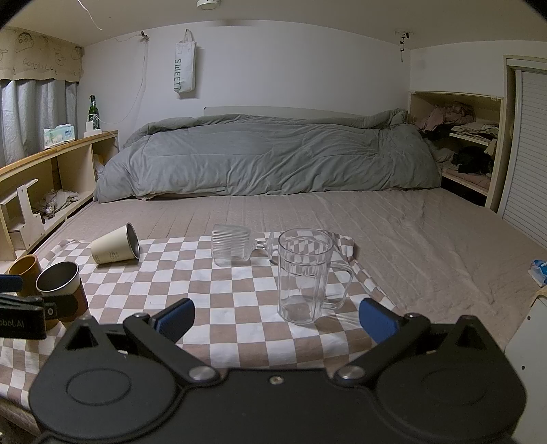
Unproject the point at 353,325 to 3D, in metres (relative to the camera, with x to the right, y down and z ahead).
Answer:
(0.117, 0.140, 0.373)

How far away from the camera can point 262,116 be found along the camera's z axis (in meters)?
1.383

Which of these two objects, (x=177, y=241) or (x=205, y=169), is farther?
(x=205, y=169)

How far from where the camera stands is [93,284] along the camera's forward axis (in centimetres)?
42.0

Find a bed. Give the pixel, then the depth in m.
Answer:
(409,222), 0.911 m

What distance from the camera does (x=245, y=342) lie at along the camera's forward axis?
0.345 meters

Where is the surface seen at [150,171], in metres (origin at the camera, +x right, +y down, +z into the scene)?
(-0.592, -0.301, 1.041)

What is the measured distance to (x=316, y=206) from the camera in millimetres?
1053

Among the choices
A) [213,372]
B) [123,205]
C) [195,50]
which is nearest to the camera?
[213,372]

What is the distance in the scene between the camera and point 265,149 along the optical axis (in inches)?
47.35

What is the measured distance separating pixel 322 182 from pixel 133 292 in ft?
3.309

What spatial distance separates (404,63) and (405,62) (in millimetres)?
17

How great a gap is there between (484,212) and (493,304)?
0.803 meters

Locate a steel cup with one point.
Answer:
(58, 283)

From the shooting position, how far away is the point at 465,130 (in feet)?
3.625

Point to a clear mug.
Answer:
(304, 277)

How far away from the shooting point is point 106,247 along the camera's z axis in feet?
1.530

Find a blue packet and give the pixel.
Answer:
(540, 271)

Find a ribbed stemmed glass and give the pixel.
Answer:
(230,245)

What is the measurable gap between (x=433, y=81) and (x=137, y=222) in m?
1.856

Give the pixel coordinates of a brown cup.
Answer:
(23, 273)

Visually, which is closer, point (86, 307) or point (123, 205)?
point (86, 307)

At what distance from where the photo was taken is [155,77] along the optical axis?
117.2cm
